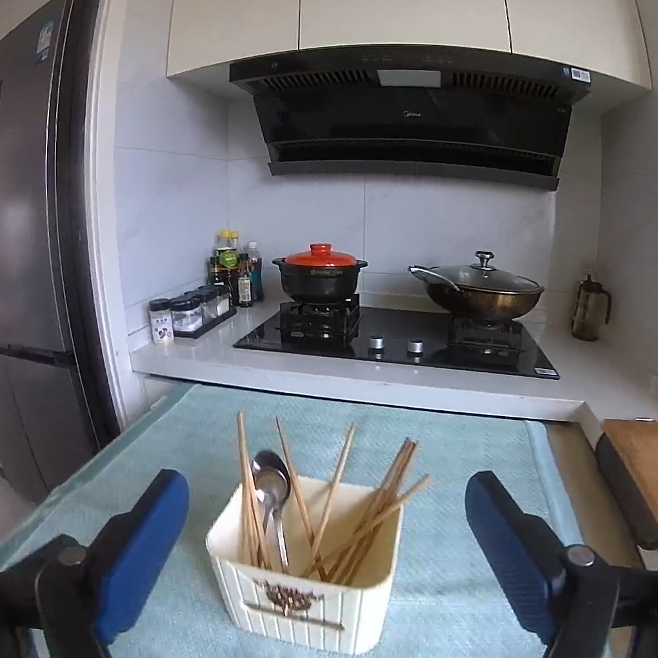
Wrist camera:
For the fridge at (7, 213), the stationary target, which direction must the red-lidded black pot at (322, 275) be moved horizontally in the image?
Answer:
left
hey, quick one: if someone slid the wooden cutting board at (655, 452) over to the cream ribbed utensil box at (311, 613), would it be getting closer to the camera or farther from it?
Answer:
closer
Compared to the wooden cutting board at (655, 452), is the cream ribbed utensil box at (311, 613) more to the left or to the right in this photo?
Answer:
left
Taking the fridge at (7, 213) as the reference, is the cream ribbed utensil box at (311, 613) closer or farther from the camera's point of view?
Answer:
closer
